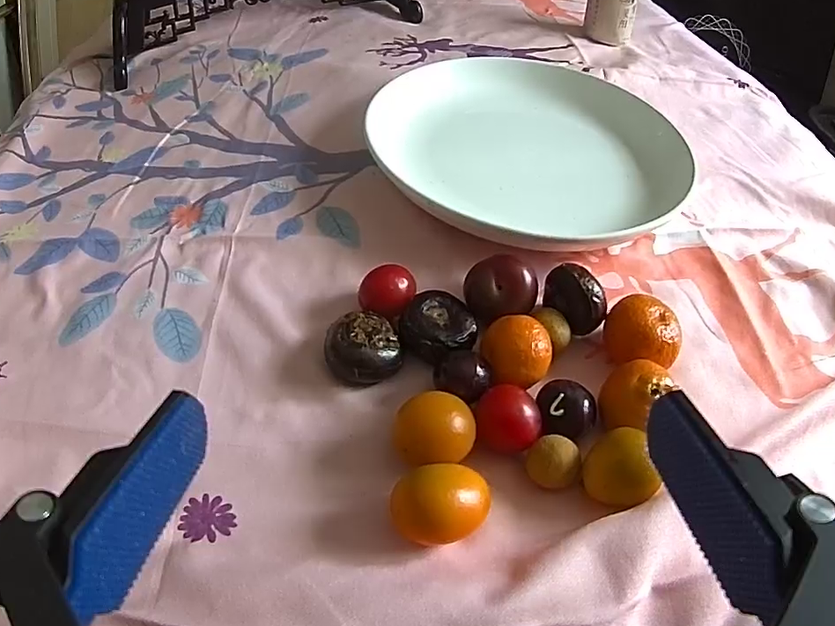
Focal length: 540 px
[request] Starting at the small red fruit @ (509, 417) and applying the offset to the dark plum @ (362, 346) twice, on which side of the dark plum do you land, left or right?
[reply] left
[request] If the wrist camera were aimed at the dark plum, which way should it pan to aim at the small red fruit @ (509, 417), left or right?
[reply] right
